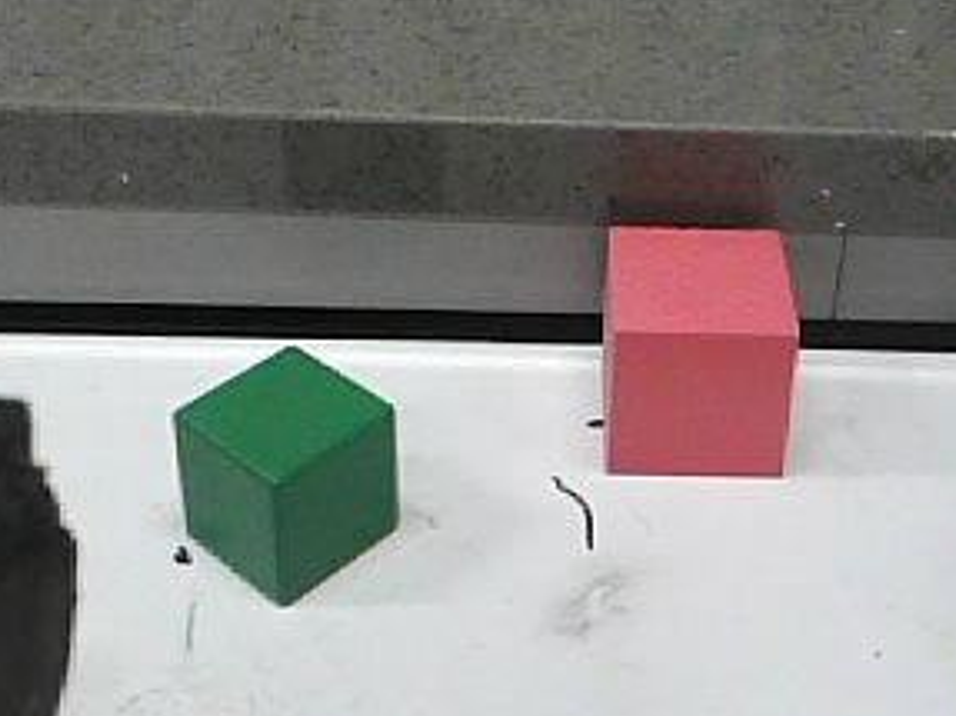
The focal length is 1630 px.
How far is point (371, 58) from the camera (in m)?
0.585
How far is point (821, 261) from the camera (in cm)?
58.9
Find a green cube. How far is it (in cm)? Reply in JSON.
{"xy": [288, 444], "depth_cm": 47.4}
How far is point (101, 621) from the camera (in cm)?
47.9
